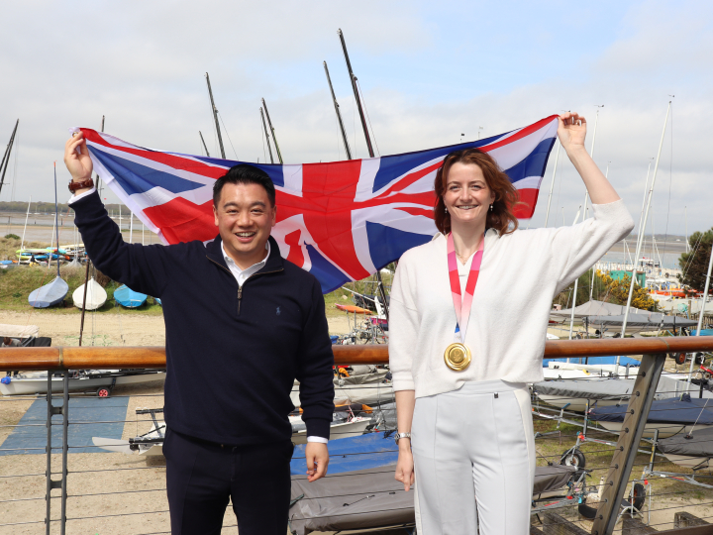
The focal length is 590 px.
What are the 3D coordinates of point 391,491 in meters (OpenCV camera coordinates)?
(0.38, 2.43, 6.44)

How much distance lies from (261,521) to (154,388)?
19.7 m

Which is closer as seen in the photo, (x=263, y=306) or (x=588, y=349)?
(x=263, y=306)

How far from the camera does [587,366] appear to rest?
679 inches

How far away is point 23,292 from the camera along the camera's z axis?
31.6 metres

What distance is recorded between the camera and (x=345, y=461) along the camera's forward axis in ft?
28.8

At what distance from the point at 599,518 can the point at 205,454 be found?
2.14 metres

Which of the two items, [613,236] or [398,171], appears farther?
[398,171]

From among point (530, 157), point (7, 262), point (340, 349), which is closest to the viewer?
point (340, 349)

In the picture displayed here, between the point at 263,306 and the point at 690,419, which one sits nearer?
the point at 263,306

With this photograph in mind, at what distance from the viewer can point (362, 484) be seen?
6649 millimetres

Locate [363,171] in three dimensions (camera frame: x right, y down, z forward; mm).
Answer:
(43, -557, 3461)

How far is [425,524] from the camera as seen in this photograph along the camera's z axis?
2013 millimetres

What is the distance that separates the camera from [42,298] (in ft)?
93.9

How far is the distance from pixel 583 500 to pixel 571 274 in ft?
23.9

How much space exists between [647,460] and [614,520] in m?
10.3

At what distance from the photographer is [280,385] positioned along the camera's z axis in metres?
2.00

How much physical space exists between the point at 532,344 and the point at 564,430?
536 inches

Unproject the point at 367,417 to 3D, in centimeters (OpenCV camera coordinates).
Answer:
(27, 361, 1430)

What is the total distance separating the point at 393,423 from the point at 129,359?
1103 centimetres

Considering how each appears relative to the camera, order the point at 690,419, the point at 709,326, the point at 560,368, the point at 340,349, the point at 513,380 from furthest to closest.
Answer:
the point at 709,326 → the point at 560,368 → the point at 690,419 → the point at 340,349 → the point at 513,380

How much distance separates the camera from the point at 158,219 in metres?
3.25

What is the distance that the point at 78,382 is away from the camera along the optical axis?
58.2ft
